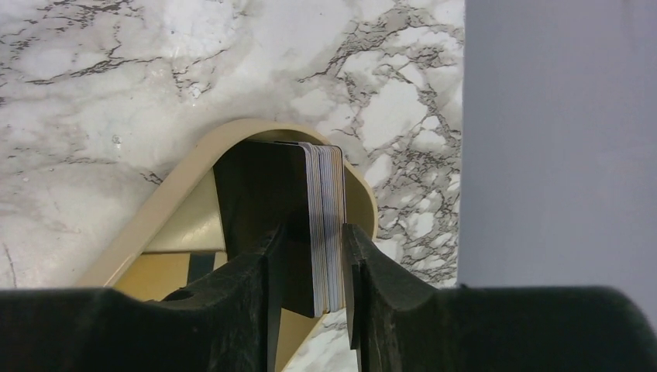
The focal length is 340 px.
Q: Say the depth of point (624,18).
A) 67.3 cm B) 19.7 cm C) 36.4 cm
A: B
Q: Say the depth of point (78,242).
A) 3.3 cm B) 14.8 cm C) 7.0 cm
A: B
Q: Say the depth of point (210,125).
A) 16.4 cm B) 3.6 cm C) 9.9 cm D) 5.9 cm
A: A
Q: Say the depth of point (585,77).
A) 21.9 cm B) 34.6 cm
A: A
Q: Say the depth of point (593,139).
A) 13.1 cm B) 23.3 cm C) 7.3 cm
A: B
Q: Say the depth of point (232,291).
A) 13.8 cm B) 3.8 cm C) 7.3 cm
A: C
